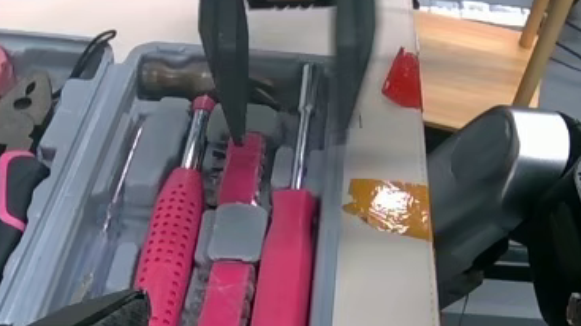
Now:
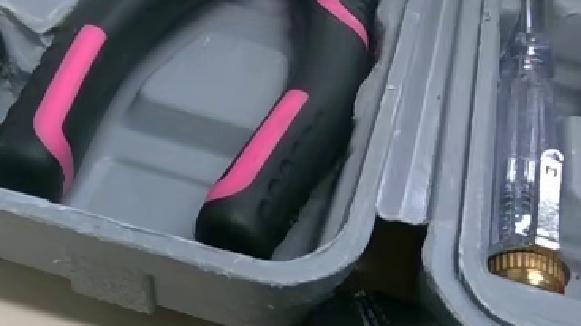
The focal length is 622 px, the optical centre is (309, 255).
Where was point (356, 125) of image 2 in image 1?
[2, 278]
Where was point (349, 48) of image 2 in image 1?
[8, 237]
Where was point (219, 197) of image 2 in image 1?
out of view
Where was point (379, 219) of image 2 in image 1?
out of view
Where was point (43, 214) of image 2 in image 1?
out of view
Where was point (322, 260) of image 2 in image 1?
out of view
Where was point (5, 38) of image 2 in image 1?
out of view
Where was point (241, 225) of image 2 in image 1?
out of view
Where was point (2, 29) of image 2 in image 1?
out of view
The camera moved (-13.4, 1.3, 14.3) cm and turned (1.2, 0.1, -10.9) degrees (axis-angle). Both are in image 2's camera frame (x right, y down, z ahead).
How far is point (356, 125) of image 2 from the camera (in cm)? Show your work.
Match in image 1: (2, 278)
Lens distortion: small
Corrected for the turn = (2, 278) rotated by (-1.2, -0.1, 10.9) degrees = (1, 232)
Parallax in x = 1 - 356 = -355 px
Pixels from centre = 1 - 309 = -308 px
Depth = (focal length * move right - pixels from centre * move ahead) / parallax = (622 * (-13.4) - (-308) * 14.3) / (-355) = (-8334.8 - (-4404.4)) / (-355) = -3930.4 / (-355) = 11.1 cm
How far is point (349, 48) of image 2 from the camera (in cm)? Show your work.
Match in image 1: (8, 237)
Lens distortion: small
Corrected for the turn = (8, 237) rotated by (-1.2, -0.1, 10.9) degrees = (15, 193)
Parallax in x = 15 - 349 = -334 px
Pixels from centre = 15 - 309 = -294 px
Depth = (focal length * move right - pixels from centre * move ahead) / parallax = (622 * (-13.4) - (-294) * 14.3) / (-334) = (-8334.8 - (-4204.2)) / (-334) = -4130.6 / (-334) = 12.4 cm
